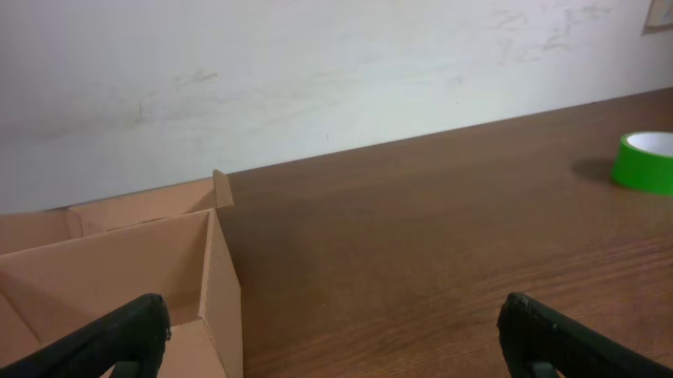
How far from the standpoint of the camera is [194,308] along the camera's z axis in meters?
0.342

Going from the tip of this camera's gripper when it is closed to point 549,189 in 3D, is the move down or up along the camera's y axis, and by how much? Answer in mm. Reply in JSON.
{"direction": "up", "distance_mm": 34}

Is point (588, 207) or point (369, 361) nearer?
point (369, 361)

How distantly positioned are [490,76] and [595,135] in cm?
21.1

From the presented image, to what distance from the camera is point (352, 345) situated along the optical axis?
28.5 cm

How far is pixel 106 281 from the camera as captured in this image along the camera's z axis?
1.039 feet

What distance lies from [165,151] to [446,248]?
0.479 meters

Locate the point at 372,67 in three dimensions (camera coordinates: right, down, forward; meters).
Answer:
(0.061, -0.215, 0.598)

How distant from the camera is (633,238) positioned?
1.176 ft

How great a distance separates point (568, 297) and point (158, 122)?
599 mm

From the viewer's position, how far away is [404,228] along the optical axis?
0.420 meters

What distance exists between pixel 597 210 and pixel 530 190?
7.9 centimetres

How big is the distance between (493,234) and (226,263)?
29.2 cm

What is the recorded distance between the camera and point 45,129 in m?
0.522

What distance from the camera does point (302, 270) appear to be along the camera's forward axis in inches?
14.67

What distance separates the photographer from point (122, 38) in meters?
0.492

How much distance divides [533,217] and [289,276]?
0.296 m

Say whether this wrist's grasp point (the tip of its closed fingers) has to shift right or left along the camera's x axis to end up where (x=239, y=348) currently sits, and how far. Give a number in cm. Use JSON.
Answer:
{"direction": "left", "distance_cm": 8.0}

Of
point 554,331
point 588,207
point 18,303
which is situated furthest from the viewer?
point 588,207

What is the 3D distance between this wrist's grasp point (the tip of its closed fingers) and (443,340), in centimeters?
22.3

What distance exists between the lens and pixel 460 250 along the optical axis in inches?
14.72

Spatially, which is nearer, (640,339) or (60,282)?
(640,339)

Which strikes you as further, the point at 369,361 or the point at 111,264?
the point at 111,264

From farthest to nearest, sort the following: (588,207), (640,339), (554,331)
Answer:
(588,207), (640,339), (554,331)

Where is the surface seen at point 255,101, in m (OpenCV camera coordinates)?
(-0.141, -0.150, 0.578)

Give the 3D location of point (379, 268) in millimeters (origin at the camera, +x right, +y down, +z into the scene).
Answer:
(44, 83, 363)

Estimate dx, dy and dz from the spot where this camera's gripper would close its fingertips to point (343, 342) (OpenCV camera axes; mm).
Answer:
(5, 96, 193)
